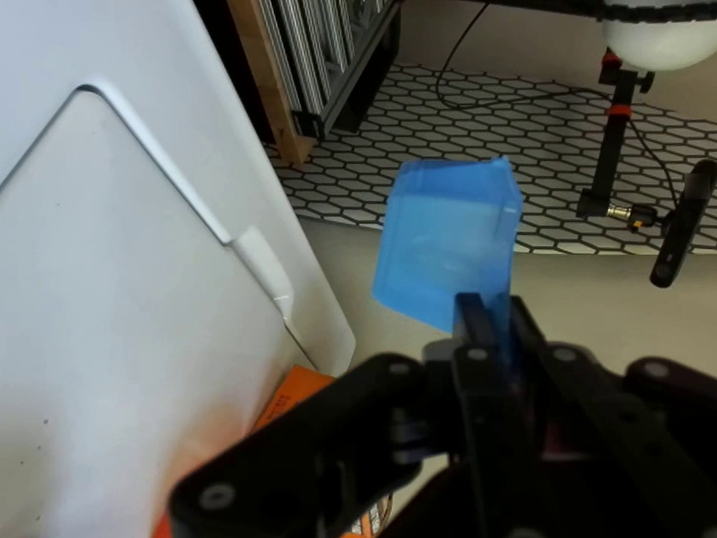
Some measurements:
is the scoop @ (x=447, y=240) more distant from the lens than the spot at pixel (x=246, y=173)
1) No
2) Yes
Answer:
1
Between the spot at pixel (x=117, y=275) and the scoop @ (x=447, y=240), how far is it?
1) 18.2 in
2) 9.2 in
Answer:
2
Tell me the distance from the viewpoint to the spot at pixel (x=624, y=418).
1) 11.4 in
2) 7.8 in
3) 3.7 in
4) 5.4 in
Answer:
3
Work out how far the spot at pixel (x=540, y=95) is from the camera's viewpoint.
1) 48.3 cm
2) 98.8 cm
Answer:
2
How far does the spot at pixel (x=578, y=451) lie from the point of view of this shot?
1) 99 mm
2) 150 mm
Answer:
1
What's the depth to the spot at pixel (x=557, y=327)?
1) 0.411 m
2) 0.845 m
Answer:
2
